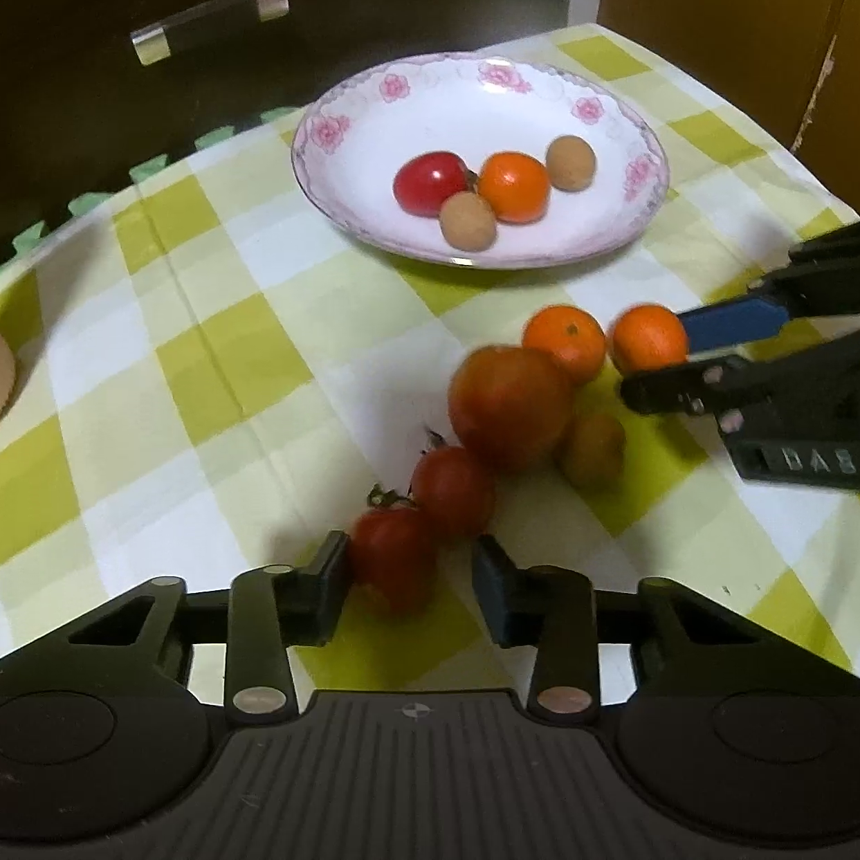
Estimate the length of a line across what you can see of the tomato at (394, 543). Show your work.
True size ≈ 3.0 cm
Endpoints: (386, 609), (400, 505)
Size in pixels = sqrt((400 - 386)^2 + (609 - 505)^2) = 105 px
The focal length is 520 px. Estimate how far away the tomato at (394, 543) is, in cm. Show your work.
Distance from the camera = focal length * true size / size in pixels = 520 * 3.0 / 105 = 14.9 cm
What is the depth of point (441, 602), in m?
0.162
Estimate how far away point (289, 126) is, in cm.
27.4
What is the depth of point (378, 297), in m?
0.217
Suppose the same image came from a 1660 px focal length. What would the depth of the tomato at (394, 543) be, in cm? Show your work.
Distance from the camera = focal length * true size / size in pixels = 1660 * 3.0 / 105 = 47.4 cm
